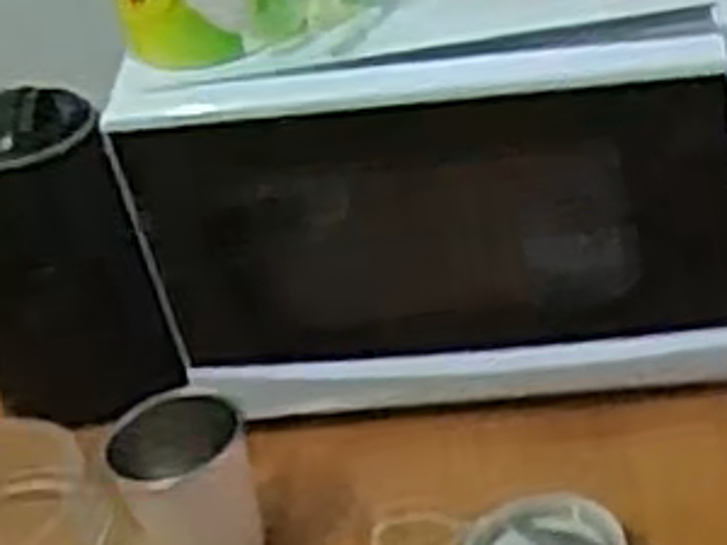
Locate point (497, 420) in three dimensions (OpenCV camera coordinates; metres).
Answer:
(0.092, 0.100, 1.040)

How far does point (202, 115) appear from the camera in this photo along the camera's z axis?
0.95 m

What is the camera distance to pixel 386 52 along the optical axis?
3.098 ft

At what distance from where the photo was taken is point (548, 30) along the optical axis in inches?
36.77

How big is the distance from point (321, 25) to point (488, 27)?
4.05 inches

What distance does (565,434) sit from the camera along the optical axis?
100.6 centimetres

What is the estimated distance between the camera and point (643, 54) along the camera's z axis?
88.1 centimetres

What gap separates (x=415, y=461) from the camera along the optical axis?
100.2 centimetres

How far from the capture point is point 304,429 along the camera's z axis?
106.1 centimetres

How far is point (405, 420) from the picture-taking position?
3.462 feet

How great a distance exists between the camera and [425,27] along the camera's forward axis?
94.9cm

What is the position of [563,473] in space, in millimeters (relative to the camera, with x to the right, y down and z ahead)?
(127, 128, 971)

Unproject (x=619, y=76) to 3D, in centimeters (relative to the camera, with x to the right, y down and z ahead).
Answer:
(15.0, -11.6, 88.7)
